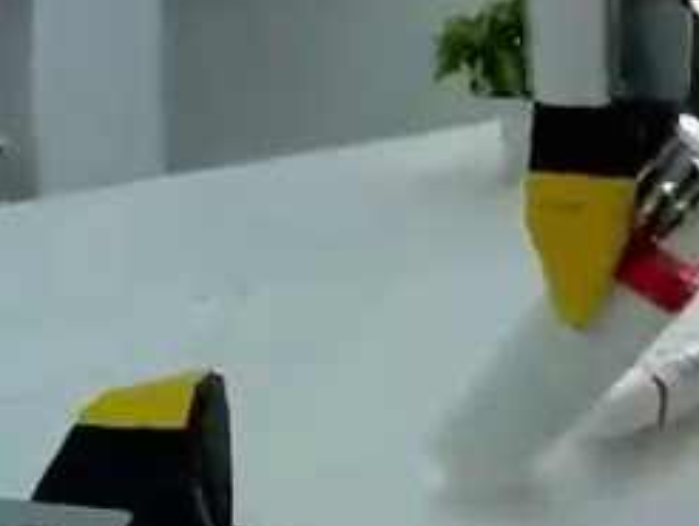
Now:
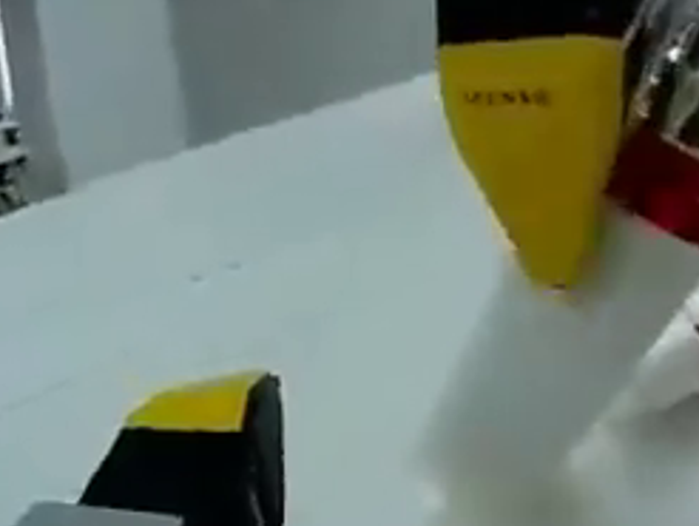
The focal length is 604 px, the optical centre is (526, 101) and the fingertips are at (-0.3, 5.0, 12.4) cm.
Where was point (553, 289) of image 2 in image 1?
[573, 330]
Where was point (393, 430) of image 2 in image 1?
[397, 431]
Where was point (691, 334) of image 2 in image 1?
[647, 381]
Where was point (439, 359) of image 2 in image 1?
[432, 382]
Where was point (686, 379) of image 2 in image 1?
[639, 415]
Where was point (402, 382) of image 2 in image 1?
[401, 396]
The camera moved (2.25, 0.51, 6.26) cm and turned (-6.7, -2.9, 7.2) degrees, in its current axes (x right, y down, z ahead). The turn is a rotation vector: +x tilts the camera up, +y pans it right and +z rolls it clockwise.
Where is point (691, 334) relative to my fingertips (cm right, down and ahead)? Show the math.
Match in image 1: (647, 381)
Lens distortion: too large to triangulate
Estimated depth ~ 19.8 cm
Right of the camera ~ 5.9 cm
Down from the camera ~ 8.3 cm
Offset = (right, down, depth) - fingertips = (5.9, 8.3, 19.8) - (-0.3, 5.0, 12.4) = (6.2, 3.3, 7.4) cm
Between the fingers? no
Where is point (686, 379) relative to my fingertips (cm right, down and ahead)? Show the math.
Match in image 1: (639, 415)
Lens distortion: too large to triangulate
Estimated depth ~ 19.3 cm
Right of the camera ~ 5.7 cm
Down from the camera ~ 9.9 cm
Offset = (right, down, depth) - fingertips = (5.7, 9.9, 19.3) - (-0.3, 5.0, 12.4) = (6.0, 4.9, 6.9) cm
Between the fingers? no
